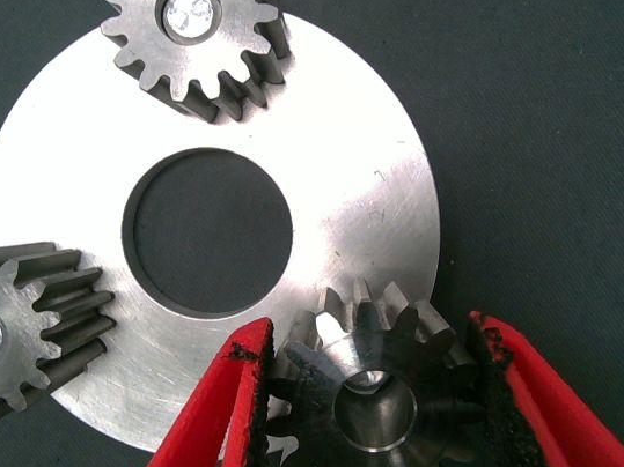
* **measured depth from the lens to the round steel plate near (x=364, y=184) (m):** 0.130
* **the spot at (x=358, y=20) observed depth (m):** 0.134
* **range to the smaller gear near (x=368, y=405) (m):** 0.088
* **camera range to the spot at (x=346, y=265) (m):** 0.133
